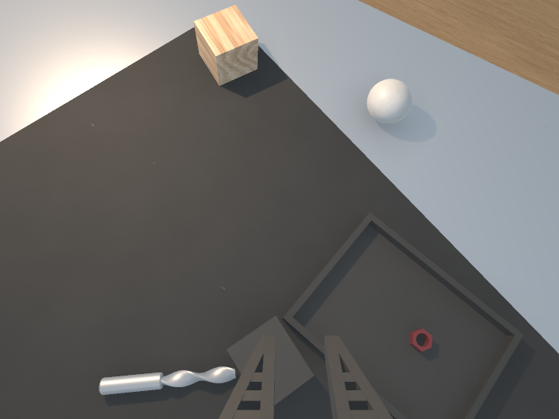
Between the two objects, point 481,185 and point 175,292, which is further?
point 481,185

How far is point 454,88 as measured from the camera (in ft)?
1.394

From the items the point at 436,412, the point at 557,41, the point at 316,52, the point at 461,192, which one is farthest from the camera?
the point at 557,41

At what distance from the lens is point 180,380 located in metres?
0.308

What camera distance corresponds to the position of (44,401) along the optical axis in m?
0.305

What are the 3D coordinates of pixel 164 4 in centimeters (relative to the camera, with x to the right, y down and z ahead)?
(-12.6, -22.5, 43.4)

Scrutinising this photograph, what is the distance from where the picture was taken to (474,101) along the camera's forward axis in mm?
421

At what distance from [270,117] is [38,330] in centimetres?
27.8

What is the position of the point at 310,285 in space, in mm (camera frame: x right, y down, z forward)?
(26, 64, 333)

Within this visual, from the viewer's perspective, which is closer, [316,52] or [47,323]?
[47,323]

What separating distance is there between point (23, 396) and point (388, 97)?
39.4cm

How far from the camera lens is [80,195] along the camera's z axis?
1.177 feet

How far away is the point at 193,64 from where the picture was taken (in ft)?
1.349

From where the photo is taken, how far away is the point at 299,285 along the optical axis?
34.7 centimetres

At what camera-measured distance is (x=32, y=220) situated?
0.349m

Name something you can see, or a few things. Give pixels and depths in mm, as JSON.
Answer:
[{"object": "block", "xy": [285, 361], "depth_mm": 273}, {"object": "ball", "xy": [389, 101], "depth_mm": 368}, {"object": "tray", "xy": [397, 303], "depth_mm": 345}, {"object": "nut", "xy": [426, 337], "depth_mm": 332}, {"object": "cube", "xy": [227, 44], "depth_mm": 368}]

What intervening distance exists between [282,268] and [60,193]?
0.212m

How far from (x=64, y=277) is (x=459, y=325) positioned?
34.0cm
